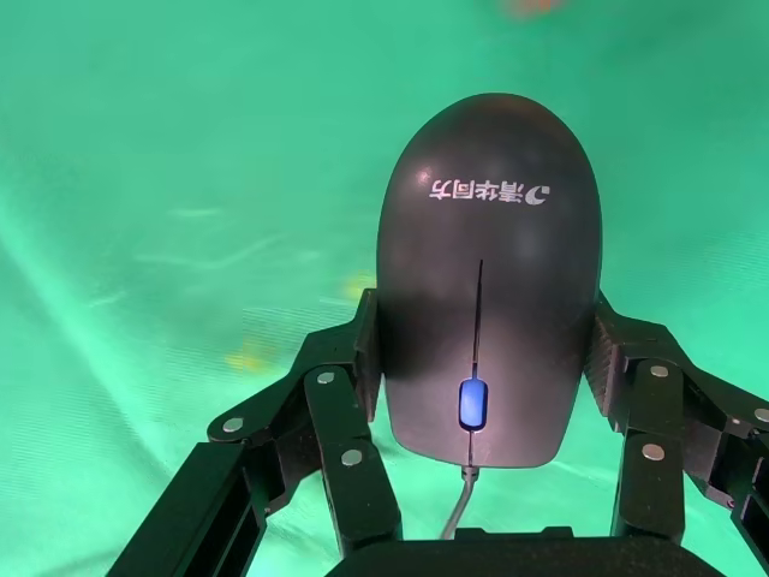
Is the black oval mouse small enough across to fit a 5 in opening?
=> Yep.
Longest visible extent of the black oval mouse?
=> The longest measurement of the black oval mouse is around 3.9 in.
